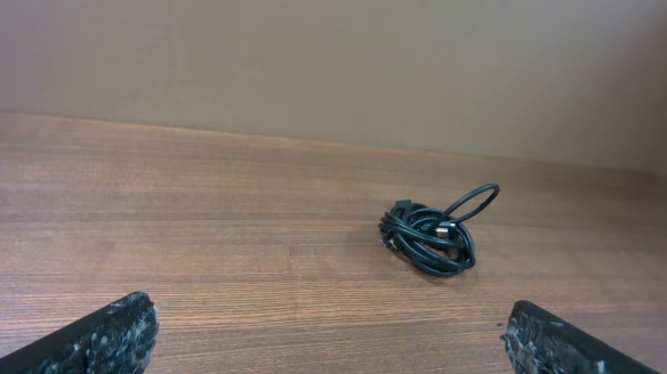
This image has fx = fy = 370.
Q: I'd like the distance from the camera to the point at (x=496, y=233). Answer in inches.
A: 19.4in
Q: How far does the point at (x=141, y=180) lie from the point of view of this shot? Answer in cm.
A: 44.0cm
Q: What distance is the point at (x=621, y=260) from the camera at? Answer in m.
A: 0.493m
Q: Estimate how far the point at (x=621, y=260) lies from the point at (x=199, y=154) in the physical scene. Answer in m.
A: 0.597m
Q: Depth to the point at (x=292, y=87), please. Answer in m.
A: 0.590m
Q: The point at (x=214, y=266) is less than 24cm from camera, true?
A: no
